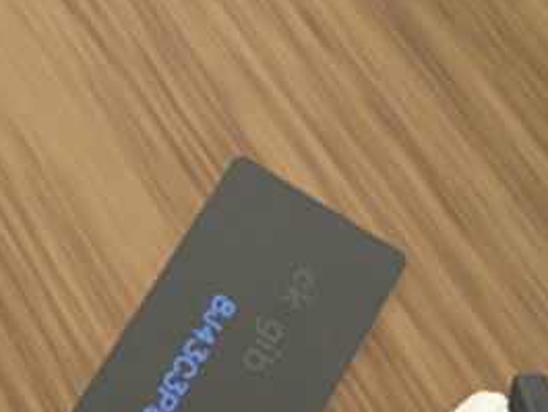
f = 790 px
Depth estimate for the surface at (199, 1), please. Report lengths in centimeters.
22.1 cm.
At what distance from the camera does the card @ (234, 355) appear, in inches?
About 8.1 in from the camera.
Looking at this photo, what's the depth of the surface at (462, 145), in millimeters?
Roughly 216 mm from the viewpoint.
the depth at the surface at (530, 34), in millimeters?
221 mm, roughly.
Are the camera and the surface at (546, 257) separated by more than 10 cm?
Yes.
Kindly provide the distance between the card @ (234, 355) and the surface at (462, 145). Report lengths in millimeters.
83 mm
